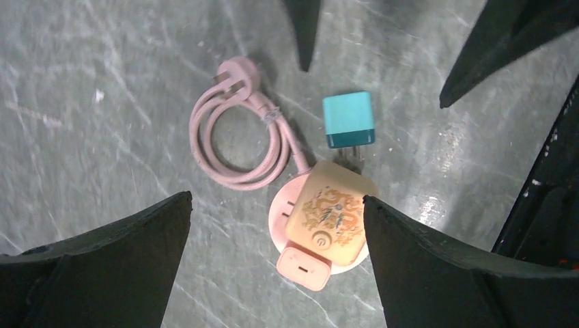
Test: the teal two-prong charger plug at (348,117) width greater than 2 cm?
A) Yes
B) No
A

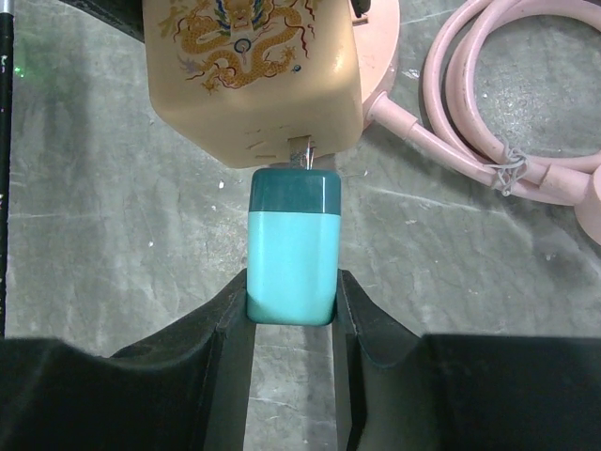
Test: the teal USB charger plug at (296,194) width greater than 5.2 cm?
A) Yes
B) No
B

